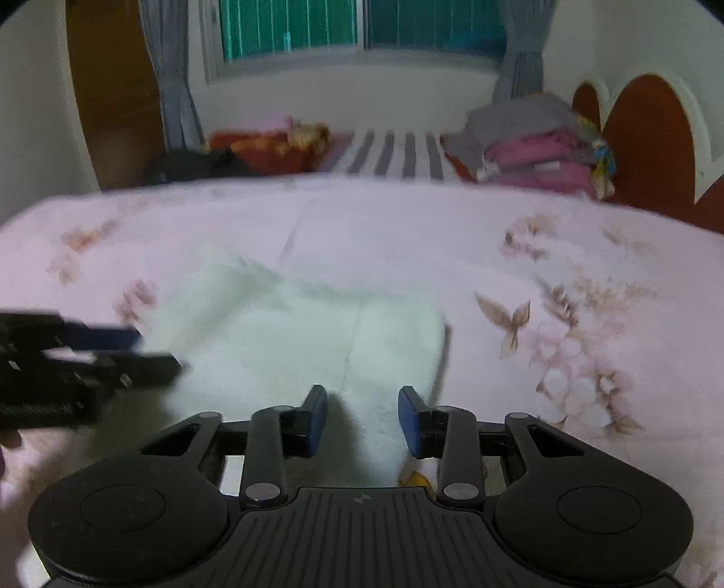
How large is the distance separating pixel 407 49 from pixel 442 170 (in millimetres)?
793

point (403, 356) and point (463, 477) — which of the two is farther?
point (403, 356)

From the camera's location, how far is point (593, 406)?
0.579 ft

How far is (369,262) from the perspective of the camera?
282 millimetres

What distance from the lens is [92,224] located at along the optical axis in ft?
1.242

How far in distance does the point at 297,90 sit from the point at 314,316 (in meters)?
1.731

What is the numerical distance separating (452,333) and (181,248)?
279mm

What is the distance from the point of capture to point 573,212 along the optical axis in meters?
0.350

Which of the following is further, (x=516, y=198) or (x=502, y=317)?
(x=516, y=198)

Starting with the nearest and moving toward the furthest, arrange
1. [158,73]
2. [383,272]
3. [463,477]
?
[463,477], [383,272], [158,73]

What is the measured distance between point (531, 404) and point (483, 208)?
24.0cm

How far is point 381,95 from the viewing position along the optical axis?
4.687ft

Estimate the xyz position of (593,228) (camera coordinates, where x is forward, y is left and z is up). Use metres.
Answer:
(0.328, -0.279, 0.103)

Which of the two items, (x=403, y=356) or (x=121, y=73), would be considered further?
(x=121, y=73)

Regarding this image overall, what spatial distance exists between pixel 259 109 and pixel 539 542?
1944 mm

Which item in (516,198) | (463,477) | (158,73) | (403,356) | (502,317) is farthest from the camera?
(158,73)

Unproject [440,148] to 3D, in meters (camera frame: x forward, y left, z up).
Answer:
(1.327, -0.344, 0.730)

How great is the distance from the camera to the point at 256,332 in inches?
6.93

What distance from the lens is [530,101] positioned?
3.553ft

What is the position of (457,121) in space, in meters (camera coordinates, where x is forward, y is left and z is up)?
(1.458, -0.483, 0.975)

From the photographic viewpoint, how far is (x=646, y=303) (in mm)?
236

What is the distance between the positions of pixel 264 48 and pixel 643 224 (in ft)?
6.001

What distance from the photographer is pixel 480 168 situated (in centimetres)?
105.5
